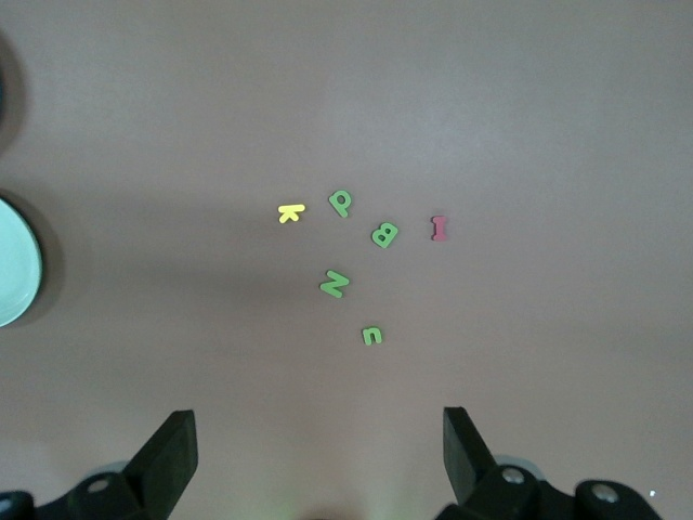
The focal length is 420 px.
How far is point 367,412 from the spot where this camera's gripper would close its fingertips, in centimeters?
47.4

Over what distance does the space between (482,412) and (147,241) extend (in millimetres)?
527

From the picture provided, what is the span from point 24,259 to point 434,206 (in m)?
0.552

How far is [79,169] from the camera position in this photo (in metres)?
0.535

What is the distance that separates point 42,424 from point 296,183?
524 millimetres

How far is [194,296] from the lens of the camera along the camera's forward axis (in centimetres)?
57.2

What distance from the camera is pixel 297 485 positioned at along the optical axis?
63.9cm

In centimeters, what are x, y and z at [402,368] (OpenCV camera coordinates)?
(7.6, 15.2, 59.3)

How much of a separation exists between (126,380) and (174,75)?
425 mm

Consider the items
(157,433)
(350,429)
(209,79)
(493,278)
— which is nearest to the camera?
(157,433)

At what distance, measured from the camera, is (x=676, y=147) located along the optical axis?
522mm

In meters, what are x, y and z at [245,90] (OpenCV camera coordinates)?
(-0.127, -0.211, 0.513)

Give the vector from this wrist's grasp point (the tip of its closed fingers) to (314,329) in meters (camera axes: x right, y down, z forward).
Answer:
(-0.037, 0.035, 0.417)

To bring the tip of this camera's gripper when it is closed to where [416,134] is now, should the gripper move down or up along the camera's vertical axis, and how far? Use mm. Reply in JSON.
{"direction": "up", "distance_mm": 218}

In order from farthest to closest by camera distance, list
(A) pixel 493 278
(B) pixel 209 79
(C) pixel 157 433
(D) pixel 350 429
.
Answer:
1. (D) pixel 350 429
2. (A) pixel 493 278
3. (B) pixel 209 79
4. (C) pixel 157 433

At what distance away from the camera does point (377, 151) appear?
20.76 inches

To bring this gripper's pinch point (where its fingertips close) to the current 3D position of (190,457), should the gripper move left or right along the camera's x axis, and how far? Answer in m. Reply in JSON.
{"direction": "left", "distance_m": 0.044}

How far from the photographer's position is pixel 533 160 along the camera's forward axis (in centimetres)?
52.7

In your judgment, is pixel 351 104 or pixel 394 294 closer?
pixel 351 104

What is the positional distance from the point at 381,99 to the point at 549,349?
40.9 cm

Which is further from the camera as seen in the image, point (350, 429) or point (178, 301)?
point (350, 429)

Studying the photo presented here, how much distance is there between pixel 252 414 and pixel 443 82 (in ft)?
1.708

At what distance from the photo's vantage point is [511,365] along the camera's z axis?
1.936 feet

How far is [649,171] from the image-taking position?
1.734 ft

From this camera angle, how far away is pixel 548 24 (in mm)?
492

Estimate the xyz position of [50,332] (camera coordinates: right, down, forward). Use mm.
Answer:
(-421, 99, 585)

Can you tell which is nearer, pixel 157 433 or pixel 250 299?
pixel 157 433
